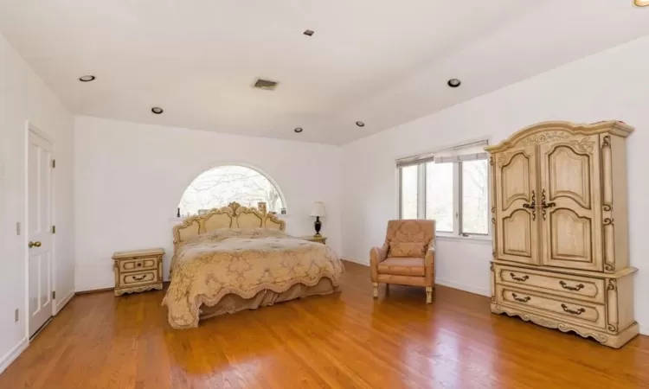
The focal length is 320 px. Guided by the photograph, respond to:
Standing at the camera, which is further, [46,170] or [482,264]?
[482,264]

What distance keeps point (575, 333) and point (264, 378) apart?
275 cm

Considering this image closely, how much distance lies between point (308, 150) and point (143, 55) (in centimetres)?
383

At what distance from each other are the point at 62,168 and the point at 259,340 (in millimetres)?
3394

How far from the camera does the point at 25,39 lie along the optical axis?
106 inches

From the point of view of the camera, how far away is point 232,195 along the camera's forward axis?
19.4ft

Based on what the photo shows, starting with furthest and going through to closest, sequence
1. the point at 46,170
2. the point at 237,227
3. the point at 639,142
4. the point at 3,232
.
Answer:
1. the point at 237,227
2. the point at 46,170
3. the point at 639,142
4. the point at 3,232

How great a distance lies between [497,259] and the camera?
3.47 m

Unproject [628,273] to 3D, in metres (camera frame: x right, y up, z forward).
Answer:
(2.65, -0.69, 2.78)

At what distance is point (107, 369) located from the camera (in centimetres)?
236

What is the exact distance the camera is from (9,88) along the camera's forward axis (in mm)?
2592

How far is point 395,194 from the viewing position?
564 centimetres

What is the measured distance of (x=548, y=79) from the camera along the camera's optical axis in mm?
3531

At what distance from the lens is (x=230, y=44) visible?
126 inches

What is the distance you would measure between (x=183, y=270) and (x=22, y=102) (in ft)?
6.92

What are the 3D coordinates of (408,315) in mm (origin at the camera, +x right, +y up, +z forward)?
(927, -1327, 3506)

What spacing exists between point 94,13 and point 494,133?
4350mm

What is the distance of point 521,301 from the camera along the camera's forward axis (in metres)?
3.22

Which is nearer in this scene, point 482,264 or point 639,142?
point 639,142

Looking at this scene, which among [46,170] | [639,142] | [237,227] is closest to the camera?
[639,142]

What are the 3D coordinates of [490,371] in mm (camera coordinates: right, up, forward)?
(1184, -1264, 2279)

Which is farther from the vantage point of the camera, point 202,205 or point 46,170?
point 202,205

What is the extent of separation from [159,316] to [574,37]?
5080 mm
